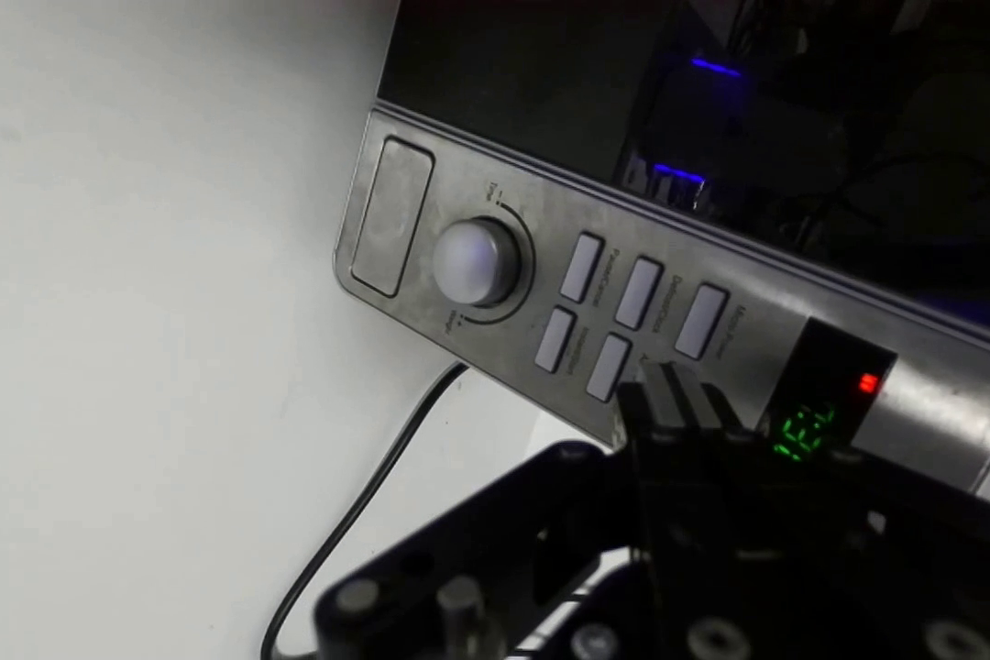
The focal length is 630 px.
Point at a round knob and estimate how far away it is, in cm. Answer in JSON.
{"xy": [473, 262], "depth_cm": 21.6}
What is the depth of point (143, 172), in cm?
20.2
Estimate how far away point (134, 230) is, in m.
0.207
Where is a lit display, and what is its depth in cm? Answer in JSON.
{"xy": [828, 386], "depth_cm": 17.5}
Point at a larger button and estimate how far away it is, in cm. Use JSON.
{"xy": [700, 320], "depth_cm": 19.0}
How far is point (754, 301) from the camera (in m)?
0.183
